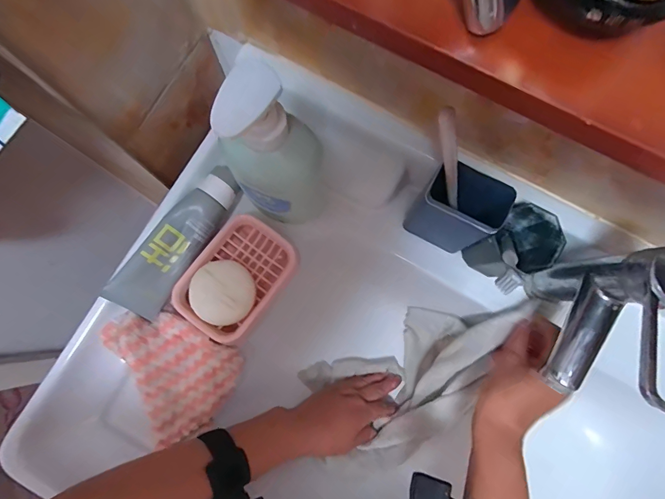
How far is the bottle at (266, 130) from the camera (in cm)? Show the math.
Opposite edges: (227, 74), (315, 215)
Physical size ≈ 13.5 cm
Apparent size = √((315 - 227)² + (215 - 74)²) = 166 px
Focal length ≈ 380 px
Depth = focal length · physical size / apparent size = 380 · 13.5 / 166 = 30.9 cm
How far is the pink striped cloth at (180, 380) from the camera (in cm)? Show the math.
Opposite edges: (128, 312), (189, 437)
Physical size ≈ 14.2 cm
Apparent size = √((189 - 128)² + (437 - 312)²) = 139 px
Depth = focal length · physical size / apparent size = 380 · 14.2 / 139 = 38.8 cm
